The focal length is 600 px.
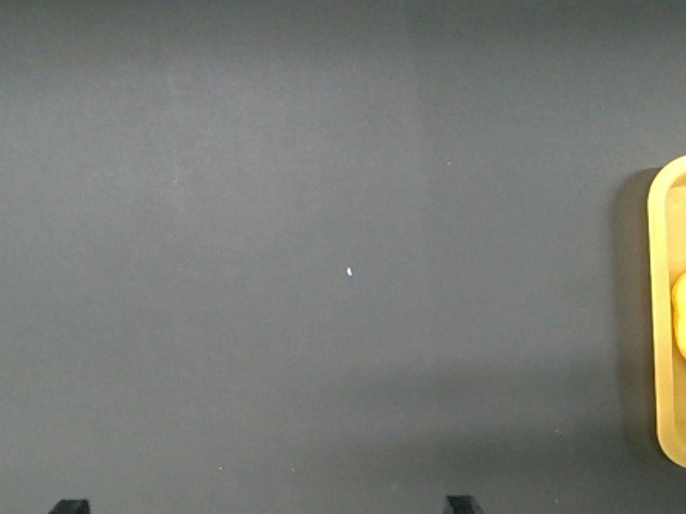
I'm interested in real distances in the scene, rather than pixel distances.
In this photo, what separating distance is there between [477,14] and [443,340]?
0.276 meters

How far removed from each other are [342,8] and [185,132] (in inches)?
6.65

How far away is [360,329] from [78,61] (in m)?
0.339

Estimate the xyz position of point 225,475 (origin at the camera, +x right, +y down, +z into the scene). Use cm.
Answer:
(-10.8, 20.1, 53.1)

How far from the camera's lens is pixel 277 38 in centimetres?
52.5

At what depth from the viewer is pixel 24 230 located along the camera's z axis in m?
0.525

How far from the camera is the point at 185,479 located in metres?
0.531

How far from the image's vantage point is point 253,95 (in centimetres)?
52.5

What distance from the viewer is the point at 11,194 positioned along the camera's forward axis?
52.4 cm

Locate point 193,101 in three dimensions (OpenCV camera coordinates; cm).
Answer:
(-13.0, -13.3, 52.4)

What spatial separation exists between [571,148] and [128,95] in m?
0.383

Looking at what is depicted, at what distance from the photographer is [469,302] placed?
1.742 feet

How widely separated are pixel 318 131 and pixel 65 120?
22.2 centimetres

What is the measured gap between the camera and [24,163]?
0.523 meters

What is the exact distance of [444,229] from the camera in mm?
529

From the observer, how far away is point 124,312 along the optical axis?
20.75 inches

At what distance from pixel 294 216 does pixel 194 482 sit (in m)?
0.259

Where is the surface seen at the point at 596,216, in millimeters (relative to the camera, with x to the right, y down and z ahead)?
(216, -33, 531)
